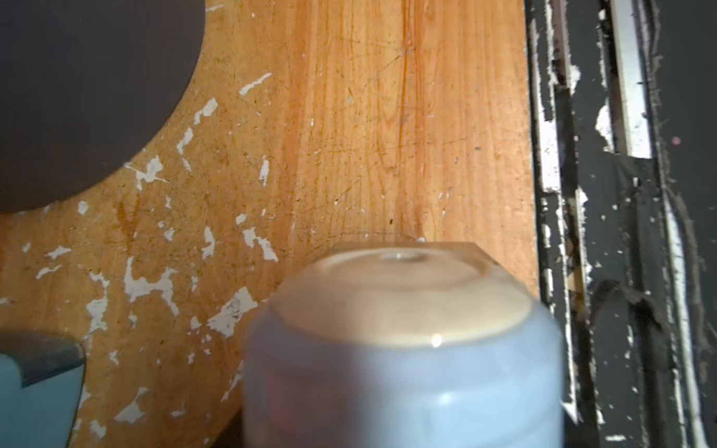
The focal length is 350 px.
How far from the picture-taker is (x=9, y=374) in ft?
0.49

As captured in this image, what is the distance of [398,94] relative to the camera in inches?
7.05

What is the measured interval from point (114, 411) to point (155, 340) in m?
0.03

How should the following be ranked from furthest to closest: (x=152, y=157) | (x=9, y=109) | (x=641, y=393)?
(x=152, y=157)
(x=641, y=393)
(x=9, y=109)

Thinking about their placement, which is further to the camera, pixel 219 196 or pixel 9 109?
pixel 219 196

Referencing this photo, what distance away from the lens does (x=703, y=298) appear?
0.504ft

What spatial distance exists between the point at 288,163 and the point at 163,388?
11.0cm

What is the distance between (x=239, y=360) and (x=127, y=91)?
123mm

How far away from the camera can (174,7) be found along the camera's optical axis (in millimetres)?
166

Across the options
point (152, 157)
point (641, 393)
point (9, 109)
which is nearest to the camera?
point (9, 109)

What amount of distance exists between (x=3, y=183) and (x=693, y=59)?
331 mm

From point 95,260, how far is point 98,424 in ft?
0.22

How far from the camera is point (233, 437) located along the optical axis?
75 millimetres

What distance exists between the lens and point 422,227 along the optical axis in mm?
172

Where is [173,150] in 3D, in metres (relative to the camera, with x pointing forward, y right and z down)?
(0.190, -0.093, -0.037)

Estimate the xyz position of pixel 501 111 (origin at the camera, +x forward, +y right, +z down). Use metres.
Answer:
(0.172, 0.076, -0.056)

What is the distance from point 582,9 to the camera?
17.3cm

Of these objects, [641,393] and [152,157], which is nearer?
[641,393]

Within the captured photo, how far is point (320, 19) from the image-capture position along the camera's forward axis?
18.8cm

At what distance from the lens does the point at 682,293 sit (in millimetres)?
156

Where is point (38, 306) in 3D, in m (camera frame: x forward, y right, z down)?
(0.190, -0.147, 0.034)

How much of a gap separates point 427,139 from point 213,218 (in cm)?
11.3
